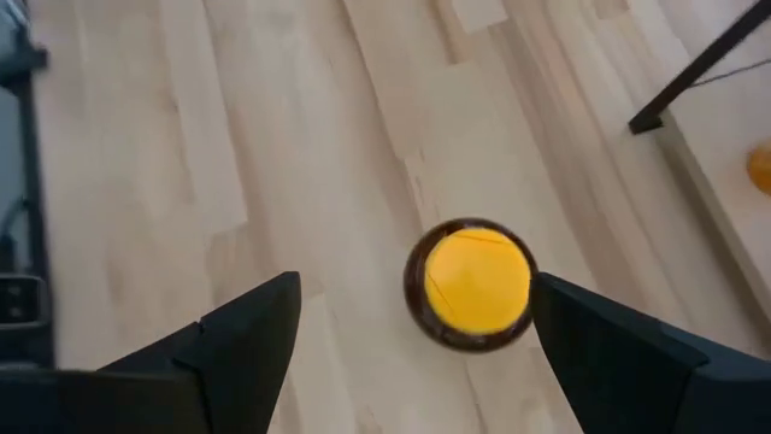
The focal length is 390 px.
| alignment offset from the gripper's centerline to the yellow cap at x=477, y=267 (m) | right by 0.032, down by 0.024 |
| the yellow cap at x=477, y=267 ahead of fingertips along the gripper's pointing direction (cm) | 5.9 |
